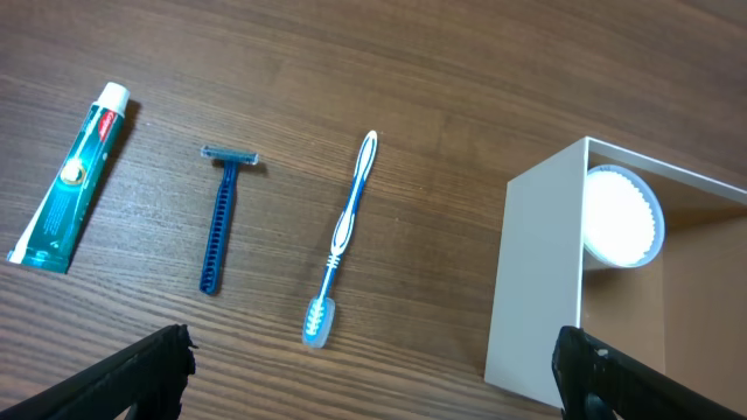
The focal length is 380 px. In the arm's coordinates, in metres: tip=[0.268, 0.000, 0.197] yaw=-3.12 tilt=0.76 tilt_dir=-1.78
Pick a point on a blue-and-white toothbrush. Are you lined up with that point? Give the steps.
Blue-and-white toothbrush: pixel (320, 313)
Going straight down, the gripper lands at: (315, 328)
Offset right in the image ≈ 0.003 m
Offset up in the image ≈ 0.011 m
Image right, in the arm's axes = (cos(yaw), sin(yaw)) = (cos(-3.12), sin(-3.12)) = (-1.000, -0.022)
Image up, in the arm's axes = (-sin(yaw), cos(yaw)) = (0.022, -1.000)
Move = offset right * image right + offset up * image up = 0.003 * (-1.000, -0.022) + 0.011 * (0.022, -1.000) = (-0.003, -0.011) m
Goal = tip + move = (0.268, 0.000) + (-0.003, -0.011) = (0.265, -0.011) m
Distance to move = sqrt((-0.003)^2 + (-0.011)^2) = 0.011 m
Lined up (within 0.02 m)? 0.011 < 0.02, so yes
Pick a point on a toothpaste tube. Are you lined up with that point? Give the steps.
Toothpaste tube: pixel (42, 250)
Going straight down, the gripper lands at: (315, 328)
Offset right in the image ≈ -0.190 m
Offset up in the image ≈ 0.050 m
Image right, in the arm's axes = (cos(yaw), sin(yaw)) = (cos(-3.12), sin(-3.12)) = (-1.000, -0.022)
Image up, in the arm's axes = (-sin(yaw), cos(yaw)) = (0.022, -1.000)
Move = offset right * image right + offset up * image up = -0.190 * (-1.000, -0.022) + 0.050 * (0.022, -1.000) = (0.191, -0.046) m
Goal = tip + move = (0.268, 0.000) + (0.191, -0.046) = (0.459, -0.046) m
Distance to move = sqrt(0.191^2 + (-0.046)^2) = 0.196 m
Lined up (within 0.02 m)? 0.196 >= 0.02, so no
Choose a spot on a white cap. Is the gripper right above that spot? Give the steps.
White cap: pixel (114, 93)
Going straight down, the gripper lands at: (315, 328)
Offset right in the image ≈ -0.160 m
Offset up in the image ≈ 0.170 m
Image right, in the arm's axes = (cos(yaw), sin(yaw)) = (cos(-3.12), sin(-3.12)) = (-1.000, -0.022)
Image up, in the arm's axes = (-sin(yaw), cos(yaw)) = (0.022, -1.000)
Move = offset right * image right + offset up * image up = -0.160 * (-1.000, -0.022) + 0.170 * (0.022, -1.000) = (0.164, -0.166) m
Goal = tip + move = (0.268, 0.000) + (0.164, -0.166) = (0.432, -0.166) m
Distance to move = sqrt(0.164^2 + (-0.166)^2) = 0.233 m
Lined up (within 0.02 m)? 0.233 >= 0.02, so no
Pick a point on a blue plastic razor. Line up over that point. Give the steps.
Blue plastic razor: pixel (235, 158)
Going straight down, the gripper lands at: (315, 328)
Offset right in the image ≈ -0.069 m
Offset up in the image ≈ 0.129 m
Image right, in the arm's axes = (cos(yaw), sin(yaw)) = (cos(-3.12), sin(-3.12)) = (-1.000, -0.022)
Image up, in the arm's axes = (-sin(yaw), cos(yaw)) = (0.022, -1.000)
Move = offset right * image right + offset up * image up = -0.069 * (-1.000, -0.022) + 0.129 * (0.022, -1.000) = (0.072, -0.127) m
Goal = tip + move = (0.268, 0.000) + (0.072, -0.127) = (0.340, -0.127) m
Distance to move = sqrt(0.072^2 + (-0.127)^2) = 0.146 m
Lined up before moving (within 0.02 m)? 0.146 >= 0.02, so no
